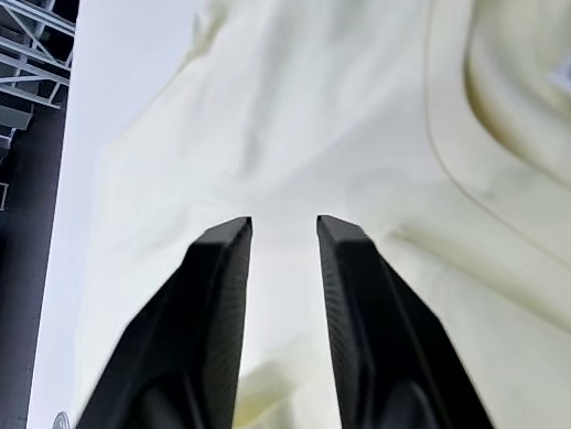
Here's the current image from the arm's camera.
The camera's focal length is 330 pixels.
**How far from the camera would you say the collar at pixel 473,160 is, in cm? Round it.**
13 cm

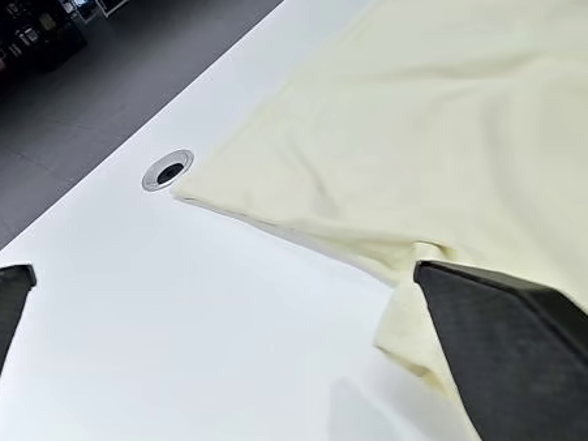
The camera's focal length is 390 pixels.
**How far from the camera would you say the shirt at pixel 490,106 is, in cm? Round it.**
31 cm

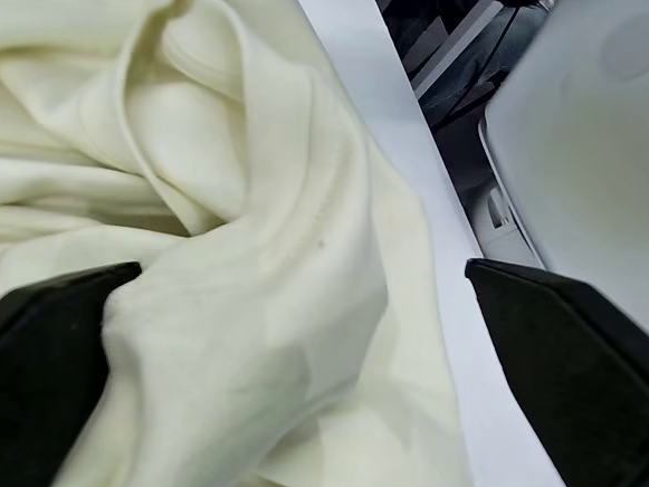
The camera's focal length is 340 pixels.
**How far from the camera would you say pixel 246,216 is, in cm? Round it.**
9 cm

